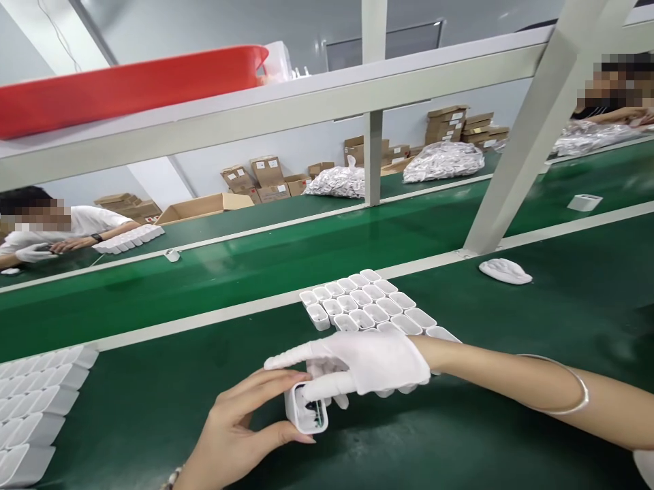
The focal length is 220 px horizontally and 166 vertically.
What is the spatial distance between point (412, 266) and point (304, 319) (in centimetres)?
28.8

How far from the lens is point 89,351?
1.180 ft

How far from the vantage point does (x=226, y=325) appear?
40.9cm

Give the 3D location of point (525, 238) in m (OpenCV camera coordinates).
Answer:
(0.436, -0.019, 0.593)

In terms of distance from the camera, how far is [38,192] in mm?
728

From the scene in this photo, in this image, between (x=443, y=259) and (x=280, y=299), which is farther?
(x=443, y=259)

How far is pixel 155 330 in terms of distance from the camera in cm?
39.2

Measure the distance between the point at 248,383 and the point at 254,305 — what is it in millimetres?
250

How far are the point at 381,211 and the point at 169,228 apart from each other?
3.254 feet

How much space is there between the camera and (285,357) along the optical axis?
0.214m

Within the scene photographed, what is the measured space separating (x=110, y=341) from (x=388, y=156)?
165.67 inches

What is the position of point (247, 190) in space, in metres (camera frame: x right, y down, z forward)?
(-1.162, -1.055, 3.021)

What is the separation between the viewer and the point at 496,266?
495 mm

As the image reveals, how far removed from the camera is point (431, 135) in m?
4.056

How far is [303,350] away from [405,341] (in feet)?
0.310

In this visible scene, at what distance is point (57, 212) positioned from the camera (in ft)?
2.598

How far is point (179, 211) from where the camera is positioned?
1384 millimetres

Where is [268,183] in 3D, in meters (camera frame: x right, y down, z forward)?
(-0.891, -1.219, 3.160)

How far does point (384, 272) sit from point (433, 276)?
0.093m
